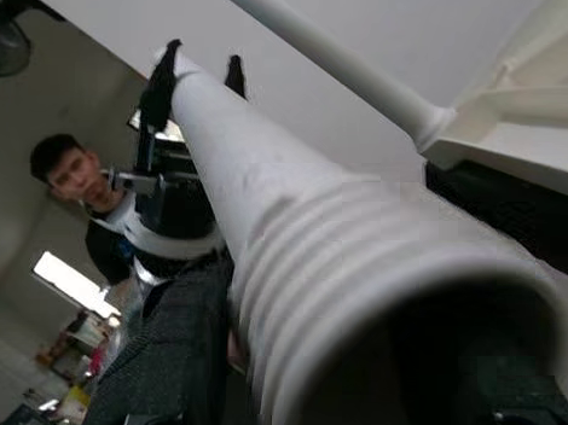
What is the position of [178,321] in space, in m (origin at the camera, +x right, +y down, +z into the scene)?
(-0.016, 0.016, 0.073)

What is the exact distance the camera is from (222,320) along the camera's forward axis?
79 millimetres

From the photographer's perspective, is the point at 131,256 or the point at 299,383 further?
the point at 131,256

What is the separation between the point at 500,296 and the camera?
0.069 meters

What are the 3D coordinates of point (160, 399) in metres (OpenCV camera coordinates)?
(-0.015, 0.023, 0.060)

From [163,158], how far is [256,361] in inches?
9.56

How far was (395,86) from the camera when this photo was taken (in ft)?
1.422

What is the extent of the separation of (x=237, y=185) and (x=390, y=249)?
0.055 meters

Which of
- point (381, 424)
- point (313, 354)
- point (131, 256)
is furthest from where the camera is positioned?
point (131, 256)

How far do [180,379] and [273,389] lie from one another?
0.012 metres

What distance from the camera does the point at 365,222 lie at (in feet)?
0.224

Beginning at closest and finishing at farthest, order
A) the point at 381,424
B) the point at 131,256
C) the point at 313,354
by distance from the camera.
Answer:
1. the point at 313,354
2. the point at 381,424
3. the point at 131,256

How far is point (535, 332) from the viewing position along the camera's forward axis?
0.070 meters

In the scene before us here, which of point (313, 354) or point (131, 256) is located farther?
point (131, 256)

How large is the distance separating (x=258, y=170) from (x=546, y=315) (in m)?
0.062

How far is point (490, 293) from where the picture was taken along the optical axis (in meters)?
0.068

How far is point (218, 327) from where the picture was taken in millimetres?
77

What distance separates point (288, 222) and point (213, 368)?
0.025 m

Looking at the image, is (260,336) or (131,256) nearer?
(260,336)

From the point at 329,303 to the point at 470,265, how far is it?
1.8 centimetres

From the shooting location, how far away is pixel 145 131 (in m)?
0.299

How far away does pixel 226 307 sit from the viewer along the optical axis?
0.270ft

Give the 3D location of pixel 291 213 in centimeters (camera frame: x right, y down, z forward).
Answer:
(0.1, 0.0, 7.9)
